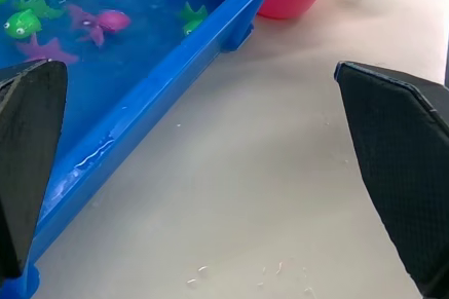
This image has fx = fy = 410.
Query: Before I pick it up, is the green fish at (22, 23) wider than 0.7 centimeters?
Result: Yes.
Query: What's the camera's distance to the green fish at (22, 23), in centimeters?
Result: 22.3
